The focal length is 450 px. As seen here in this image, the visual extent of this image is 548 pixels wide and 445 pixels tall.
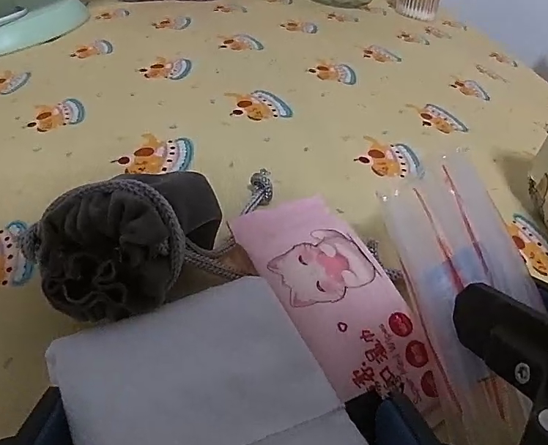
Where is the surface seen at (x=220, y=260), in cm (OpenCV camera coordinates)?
(-1.7, 1.2, 14.6)

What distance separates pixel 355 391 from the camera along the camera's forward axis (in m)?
0.115

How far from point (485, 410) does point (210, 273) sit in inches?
3.82

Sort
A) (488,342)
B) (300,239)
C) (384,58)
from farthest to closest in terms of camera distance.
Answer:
(384,58)
(300,239)
(488,342)

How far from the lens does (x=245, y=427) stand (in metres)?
0.094

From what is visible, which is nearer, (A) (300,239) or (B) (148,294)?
(B) (148,294)

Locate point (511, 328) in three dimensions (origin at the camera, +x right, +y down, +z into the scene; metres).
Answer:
(0.059, 0.024, 0.098)

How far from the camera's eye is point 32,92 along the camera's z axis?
259 millimetres

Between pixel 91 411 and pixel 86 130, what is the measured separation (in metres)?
0.172

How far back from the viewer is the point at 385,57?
361 millimetres

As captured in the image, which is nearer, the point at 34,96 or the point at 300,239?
the point at 300,239

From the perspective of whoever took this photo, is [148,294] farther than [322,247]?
No

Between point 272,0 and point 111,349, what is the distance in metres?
0.475

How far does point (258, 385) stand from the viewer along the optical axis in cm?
10.5

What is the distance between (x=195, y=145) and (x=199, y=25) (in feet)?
0.689

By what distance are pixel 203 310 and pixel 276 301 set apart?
2.3 cm

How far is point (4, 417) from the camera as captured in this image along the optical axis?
104mm

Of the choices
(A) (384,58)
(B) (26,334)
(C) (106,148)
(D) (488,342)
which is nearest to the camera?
(D) (488,342)

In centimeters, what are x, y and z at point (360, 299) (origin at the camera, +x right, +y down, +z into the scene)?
(2.7, 2.4, 13.8)

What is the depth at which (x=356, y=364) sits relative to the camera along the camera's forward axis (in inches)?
4.79

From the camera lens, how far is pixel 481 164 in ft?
0.792

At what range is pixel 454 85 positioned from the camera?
334 mm

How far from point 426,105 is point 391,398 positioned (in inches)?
9.48
